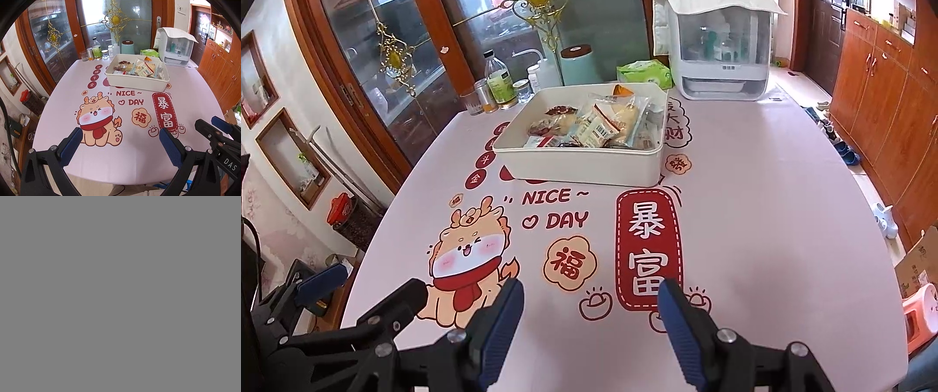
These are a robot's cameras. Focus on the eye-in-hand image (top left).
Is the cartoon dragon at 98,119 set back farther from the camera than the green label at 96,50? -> No.
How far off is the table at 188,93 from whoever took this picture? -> 42.9 centimeters.
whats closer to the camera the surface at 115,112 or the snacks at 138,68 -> The surface at 115,112.
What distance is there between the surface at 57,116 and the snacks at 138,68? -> 50.6 centimeters.
